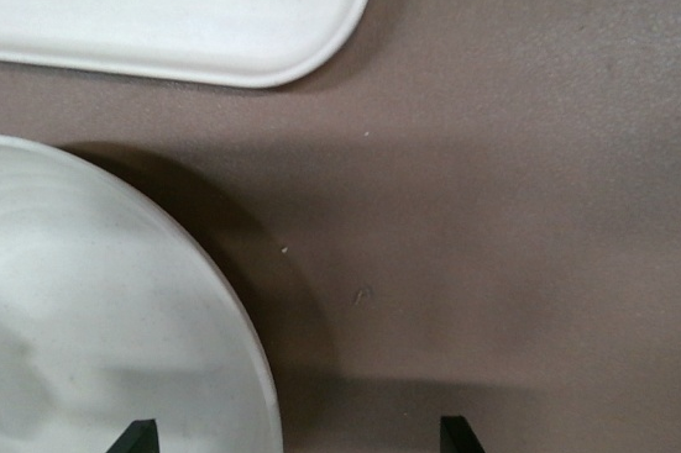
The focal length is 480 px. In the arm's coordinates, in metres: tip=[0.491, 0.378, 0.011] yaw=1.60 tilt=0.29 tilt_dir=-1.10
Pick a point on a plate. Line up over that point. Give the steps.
Plate: at (82, 326)
Where the gripper would land: (300, 426)
Offset right in the picture ~ -0.093 m
Offset up in the picture ~ 0.025 m
Picture right, in the arm's axes = (cos(yaw), sin(yaw)) = (cos(1.60), sin(1.60)) = (-0.029, 1.000)
Picture up, in the arm's axes = (-sin(yaw), cos(yaw)) = (-1.000, -0.029)
Move = offset right * picture right + offset up * picture up = -0.093 * (-0.029, 1.000) + 0.025 * (-1.000, -0.029) = (-0.022, -0.094) m
Goal = tip + move = (0.491, 0.378) + (-0.022, -0.094) = (0.469, 0.284) m
Length of the move = sqrt((-0.022)**2 + (-0.094)**2) = 0.097 m
Lined up already (within 0.02 m)? 0.097 >= 0.02, so no
